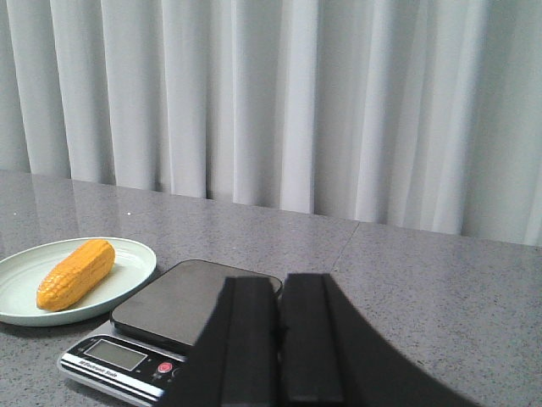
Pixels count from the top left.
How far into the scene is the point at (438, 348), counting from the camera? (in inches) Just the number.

16.7

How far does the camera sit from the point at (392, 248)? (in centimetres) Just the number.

65.9

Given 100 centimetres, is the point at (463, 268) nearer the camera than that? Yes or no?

Yes.

